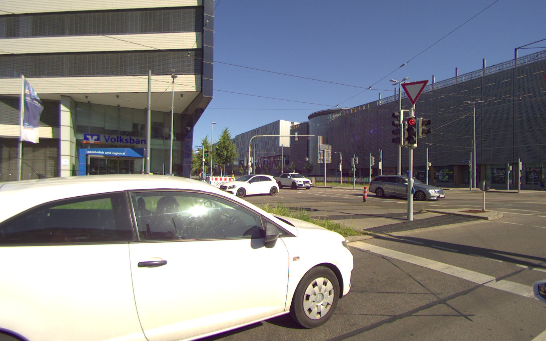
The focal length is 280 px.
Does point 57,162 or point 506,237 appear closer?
point 506,237

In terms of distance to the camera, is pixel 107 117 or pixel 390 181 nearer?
pixel 390 181

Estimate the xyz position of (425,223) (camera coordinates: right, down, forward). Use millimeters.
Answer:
(4383, 1426, 8171)

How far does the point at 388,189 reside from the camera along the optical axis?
18836 millimetres

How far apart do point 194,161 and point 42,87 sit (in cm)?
2925

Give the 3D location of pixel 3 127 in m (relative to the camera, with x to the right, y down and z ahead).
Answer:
(-26.09, -4.20, 26.88)

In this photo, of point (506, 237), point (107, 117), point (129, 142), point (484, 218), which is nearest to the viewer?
point (506, 237)

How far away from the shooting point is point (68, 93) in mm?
26697

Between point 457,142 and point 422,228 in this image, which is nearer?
point 422,228

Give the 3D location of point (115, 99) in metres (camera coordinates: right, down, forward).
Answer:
(-16.32, -7.14, 28.57)

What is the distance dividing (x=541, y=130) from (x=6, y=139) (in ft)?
253

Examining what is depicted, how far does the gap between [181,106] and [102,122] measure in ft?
27.7

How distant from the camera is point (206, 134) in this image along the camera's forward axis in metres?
45.1

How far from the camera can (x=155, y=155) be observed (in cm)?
3682

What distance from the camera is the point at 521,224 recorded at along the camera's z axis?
823cm

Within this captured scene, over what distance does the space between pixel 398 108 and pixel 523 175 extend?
195ft

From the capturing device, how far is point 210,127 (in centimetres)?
4045

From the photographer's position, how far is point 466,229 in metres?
7.51

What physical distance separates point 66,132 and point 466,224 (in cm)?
3210

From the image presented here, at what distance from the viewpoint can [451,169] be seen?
62648 millimetres

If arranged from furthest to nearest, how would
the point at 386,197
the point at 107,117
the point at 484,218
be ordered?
the point at 107,117 → the point at 386,197 → the point at 484,218

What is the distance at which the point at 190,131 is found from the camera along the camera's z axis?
103 feet

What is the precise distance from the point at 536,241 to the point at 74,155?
35.0 meters
